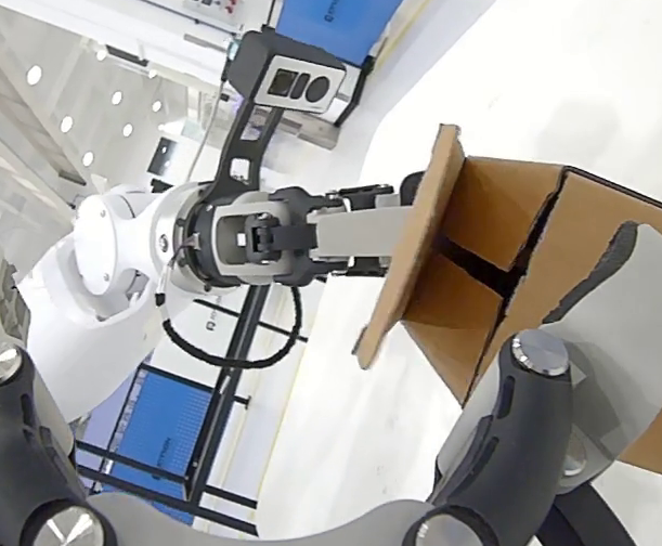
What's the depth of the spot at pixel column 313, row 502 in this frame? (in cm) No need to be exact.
54 centimetres.
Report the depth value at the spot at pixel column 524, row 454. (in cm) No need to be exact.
7 centimetres.
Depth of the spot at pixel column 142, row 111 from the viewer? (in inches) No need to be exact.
200 inches.
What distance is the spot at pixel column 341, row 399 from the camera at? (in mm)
554 millimetres.
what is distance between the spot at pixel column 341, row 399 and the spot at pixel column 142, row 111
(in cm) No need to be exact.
526 centimetres.
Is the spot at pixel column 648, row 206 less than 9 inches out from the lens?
Yep.
